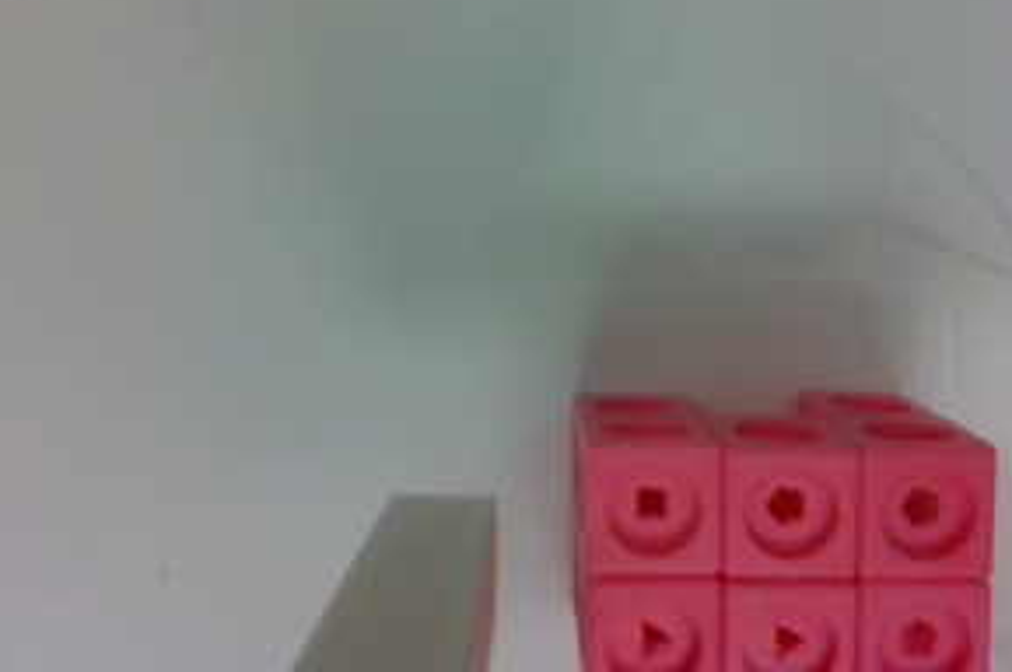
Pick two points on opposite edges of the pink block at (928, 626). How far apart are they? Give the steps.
True span ≈ 1.9 cm
Opposite edges: (859, 626), (989, 626)
Apparent span = 989 - 859 = 130 px
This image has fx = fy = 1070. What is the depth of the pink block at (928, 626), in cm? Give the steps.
Depth = focal length * true span / apparent span = 1070 * 1.9 / 130 = 15.6 cm
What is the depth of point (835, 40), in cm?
19.0
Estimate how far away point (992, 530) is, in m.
0.157
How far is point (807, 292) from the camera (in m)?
0.192
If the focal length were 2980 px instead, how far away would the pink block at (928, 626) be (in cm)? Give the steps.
Depth = focal length * true span / apparent span = 2980 * 1.9 / 130 = 43.6 cm
